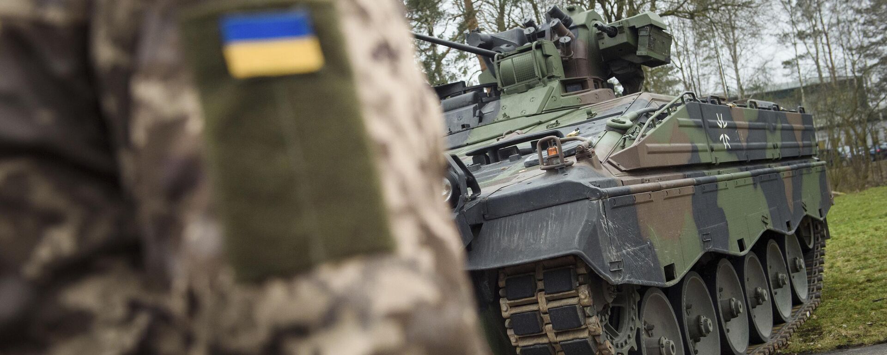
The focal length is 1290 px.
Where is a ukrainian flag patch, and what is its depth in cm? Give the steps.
Location: (270, 44)
Endpoints: (221, 42), (319, 45)
Size in pixels = √((319 - 221)² + (45 - 42)²) = 98 px
Real size ≈ 5.8 cm
Distance = focal length × real size / size in pixels = 1290 × 5.8 / 98 = 76.3 cm
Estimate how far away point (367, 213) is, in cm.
77.7
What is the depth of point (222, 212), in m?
0.76
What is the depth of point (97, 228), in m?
0.85
